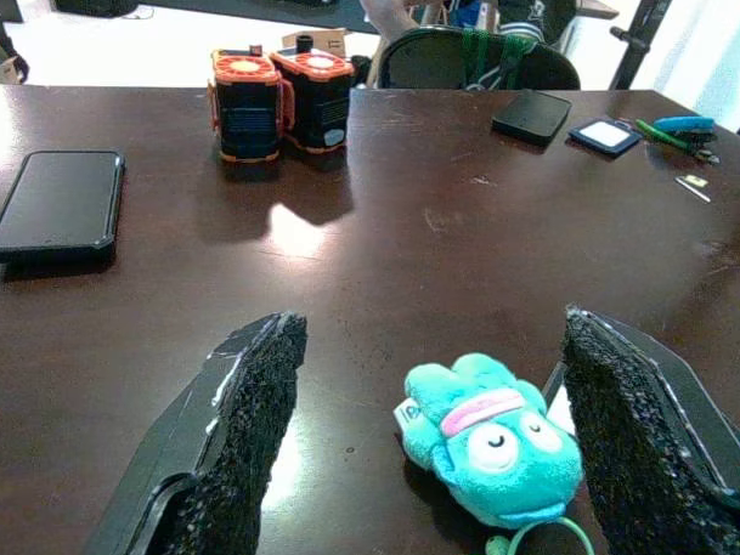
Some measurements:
Out of the spot at (661, 543) and the spot at (158, 91), which is closer in?
[A] the spot at (661, 543)
[B] the spot at (158, 91)

A

Out of the spot at (557, 16) and the spot at (226, 160), which is closer in?
[A] the spot at (226, 160)
[B] the spot at (557, 16)

A

Out of the spot at (168, 211) and the spot at (344, 462), which is closer in?
[A] the spot at (344, 462)
[B] the spot at (168, 211)

A

Tell me the distance between the camera and the spot at (404, 406).
[A] 0.577 metres
[B] 0.271 metres
[C] 1.231 metres
[D] 0.127 metres

B

Give me the direct distance from the spot at (226, 160) to the spot at (661, 543).
[A] 1.059 metres
[B] 0.482 metres

B

